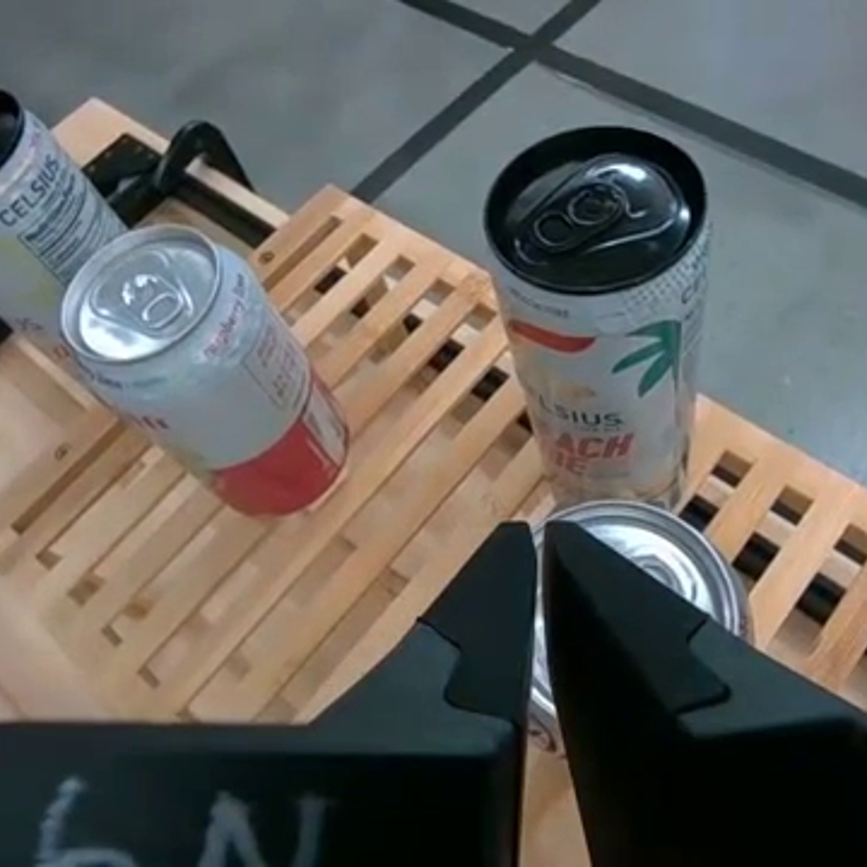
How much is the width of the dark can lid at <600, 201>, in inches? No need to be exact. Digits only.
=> 2
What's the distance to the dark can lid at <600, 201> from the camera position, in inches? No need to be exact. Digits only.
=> 8
